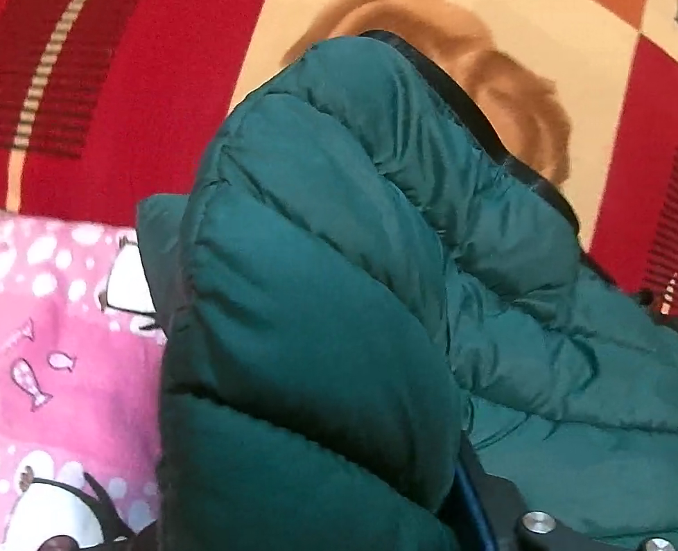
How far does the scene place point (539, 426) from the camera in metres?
0.126

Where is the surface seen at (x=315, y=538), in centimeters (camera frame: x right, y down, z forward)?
(-0.4, 4.2, 5.9)

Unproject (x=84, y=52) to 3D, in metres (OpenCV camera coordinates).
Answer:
(-0.160, -0.149, 0.211)

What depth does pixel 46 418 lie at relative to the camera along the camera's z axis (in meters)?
0.131

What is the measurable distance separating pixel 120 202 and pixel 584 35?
33.1cm

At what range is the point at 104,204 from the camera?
0.228 metres

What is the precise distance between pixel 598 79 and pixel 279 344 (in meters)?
0.313

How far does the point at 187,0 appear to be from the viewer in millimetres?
216

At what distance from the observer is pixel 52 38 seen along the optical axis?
204 mm

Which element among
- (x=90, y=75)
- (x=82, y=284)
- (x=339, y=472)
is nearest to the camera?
(x=339, y=472)

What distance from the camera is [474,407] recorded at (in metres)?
0.127

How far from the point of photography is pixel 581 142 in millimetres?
262

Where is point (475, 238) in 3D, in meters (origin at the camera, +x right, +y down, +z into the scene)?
(0.046, -0.014, 0.140)

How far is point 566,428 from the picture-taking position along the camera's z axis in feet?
0.411

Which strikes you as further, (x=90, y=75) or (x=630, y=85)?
(x=630, y=85)

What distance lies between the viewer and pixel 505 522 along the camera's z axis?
0.230 ft

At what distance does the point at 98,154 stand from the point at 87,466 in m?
0.181

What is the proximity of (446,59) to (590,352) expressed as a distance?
19.2 cm

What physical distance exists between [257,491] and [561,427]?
113 mm

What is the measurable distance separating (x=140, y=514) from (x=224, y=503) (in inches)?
3.79

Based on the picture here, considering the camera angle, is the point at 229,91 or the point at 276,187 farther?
the point at 229,91

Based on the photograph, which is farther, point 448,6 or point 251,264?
point 448,6

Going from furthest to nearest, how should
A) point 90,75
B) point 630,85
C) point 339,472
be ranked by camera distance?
point 630,85, point 90,75, point 339,472
